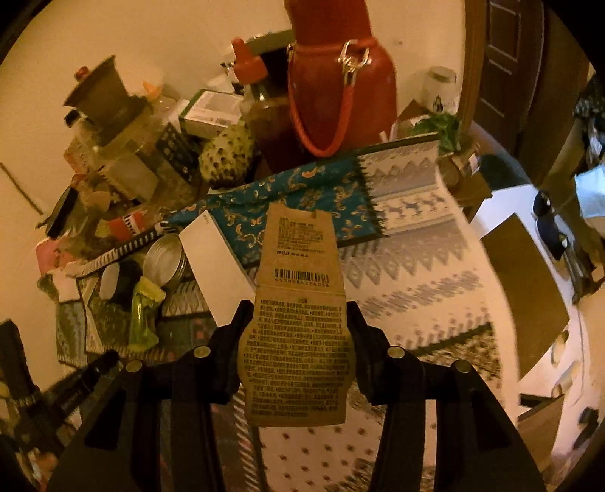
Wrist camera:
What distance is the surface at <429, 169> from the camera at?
19 cm
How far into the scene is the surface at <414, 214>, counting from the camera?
20 cm
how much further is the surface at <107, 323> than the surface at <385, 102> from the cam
10 cm
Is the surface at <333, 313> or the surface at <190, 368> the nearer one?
The surface at <190, 368>
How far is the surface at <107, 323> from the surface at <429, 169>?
46 cm
